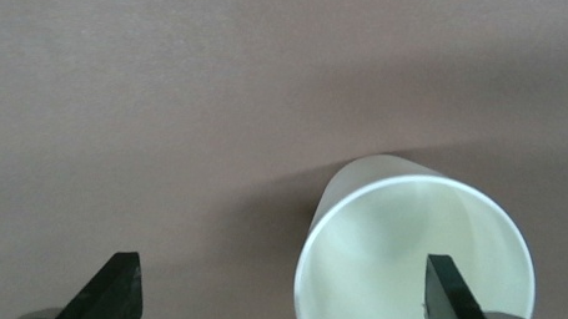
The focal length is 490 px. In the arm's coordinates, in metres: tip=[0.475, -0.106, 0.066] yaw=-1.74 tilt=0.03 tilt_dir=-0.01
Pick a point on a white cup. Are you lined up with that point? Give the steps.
White cup: pixel (388, 212)
Where the gripper would land: (293, 217)
Error right in the picture ≈ 0.046 m
Error up in the picture ≈ 0.002 m
Picture right, in the arm's axes = (cos(yaw), sin(yaw)) = (cos(-1.74), sin(-1.74)) = (-0.168, -0.986)
Picture up, in the arm's axes = (-sin(yaw), cos(yaw)) = (0.986, -0.168)
Move = error right × picture right + error up × picture up = 0.046 × (-0.168, -0.986) + 0.002 × (0.986, -0.168) = (-0.006, -0.046) m
Goal = tip + move = (0.475, -0.106) + (-0.006, -0.046) = (0.469, -0.152) m
Distance to move = √((-0.006)² + (-0.046)²) = 0.046 m
Lined up (within 0.02 m)? 0.046 ≥ 0.02, so no
